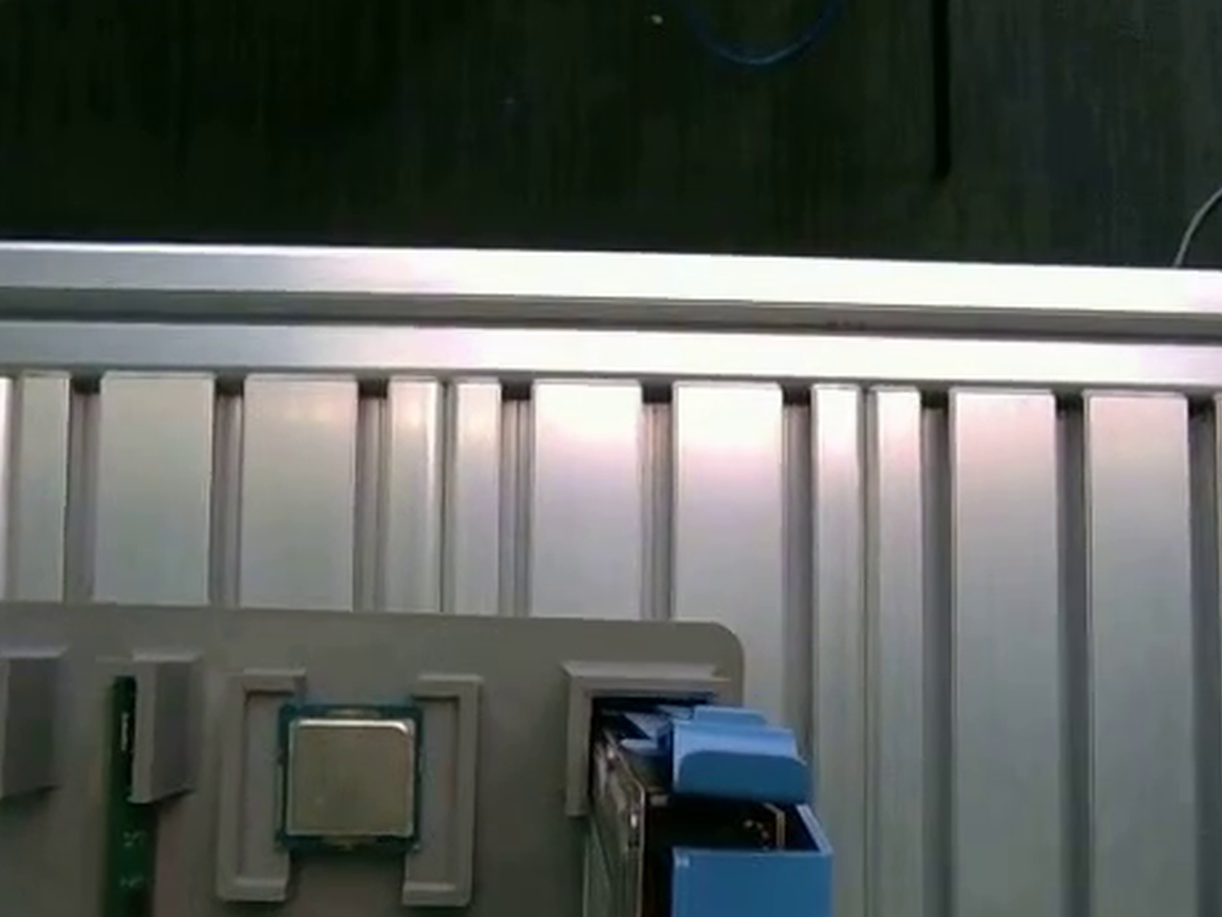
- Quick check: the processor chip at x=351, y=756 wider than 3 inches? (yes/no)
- No.
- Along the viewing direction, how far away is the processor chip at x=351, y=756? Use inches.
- About 10 inches.
